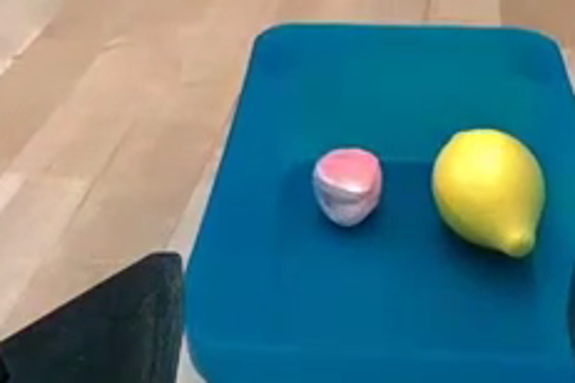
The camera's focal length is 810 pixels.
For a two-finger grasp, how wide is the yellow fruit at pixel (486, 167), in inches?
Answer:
1.6 inches
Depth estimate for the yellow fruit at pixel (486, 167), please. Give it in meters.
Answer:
0.308 meters
